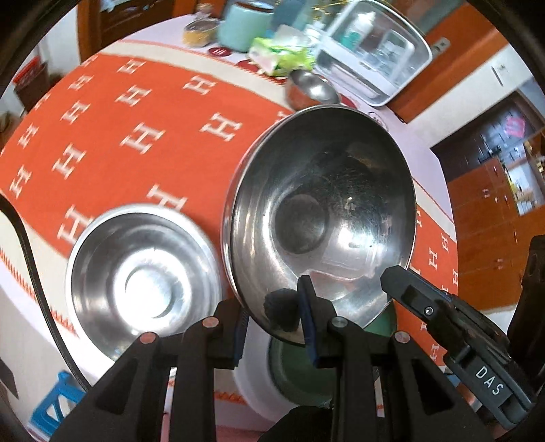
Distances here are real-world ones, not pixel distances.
How far is the spot at (320, 213) away from the spot at (295, 252)? A rough figure will do. Answer: 3 centimeters
How far from the camera would you say the spot at (320, 213) is? A rough figure will do. Answer: 15 centimeters
Distance of the spot at (323, 181) from the lens? A rough figure will do. Answer: 14 centimeters
Which of the spot at (286, 264) and the spot at (182, 242) is the camera farther from? Answer: The spot at (182, 242)
Compute the depth of the spot at (295, 252) in camera coordinates. A rough figure will do. Answer: 14 centimeters
Need depth of the spot at (164, 189) from the camera. A rough figure will do. Answer: 22 centimeters
Report the depth value at the spot at (444, 208). A rough figure will do. Answer: 50 centimeters
